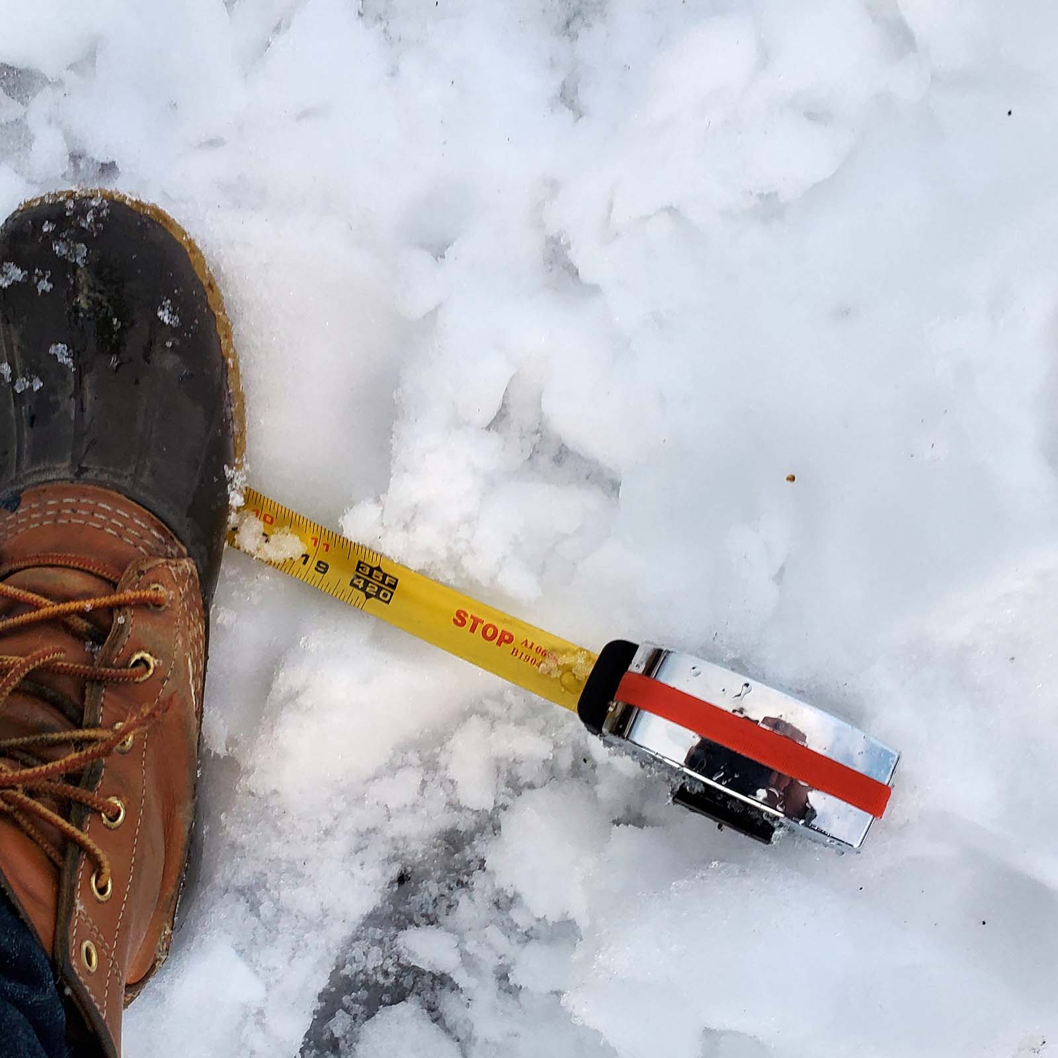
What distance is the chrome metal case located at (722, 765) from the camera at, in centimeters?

45.0 cm.

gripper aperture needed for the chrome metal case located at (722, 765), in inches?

About 1.8 in, judging by the image.

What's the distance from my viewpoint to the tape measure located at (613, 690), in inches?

Roughly 18.7 in from the viewpoint.

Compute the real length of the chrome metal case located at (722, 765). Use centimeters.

Probably 9.9 cm.

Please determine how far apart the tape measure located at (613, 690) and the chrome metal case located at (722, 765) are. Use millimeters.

approx 45 mm

